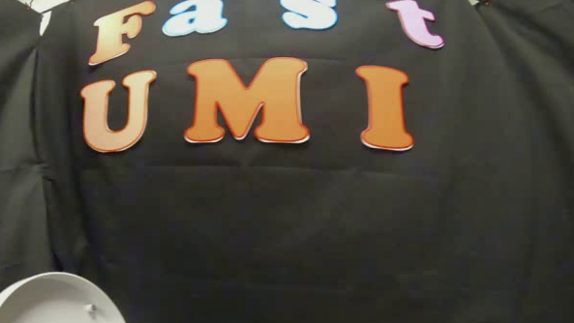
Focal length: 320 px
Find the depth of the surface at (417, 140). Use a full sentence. The surface at (417, 140) sits 40.2 inches from the camera.
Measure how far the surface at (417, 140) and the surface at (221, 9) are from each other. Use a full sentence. The estimated distance from the surface at (221, 9) to the surface at (417, 140) is 37.1 inches.
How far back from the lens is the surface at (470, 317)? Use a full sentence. The distance between the lens and the surface at (470, 317) is 35.1 inches.
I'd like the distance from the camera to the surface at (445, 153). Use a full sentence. The distance between the camera and the surface at (445, 153) comes out to 39.6 inches.
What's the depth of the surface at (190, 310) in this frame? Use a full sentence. In this image, the depth of the surface at (190, 310) is roughly 38.7 inches.
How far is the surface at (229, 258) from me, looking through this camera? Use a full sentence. The estimated depth of the surface at (229, 258) from the camera is 39.2 inches.
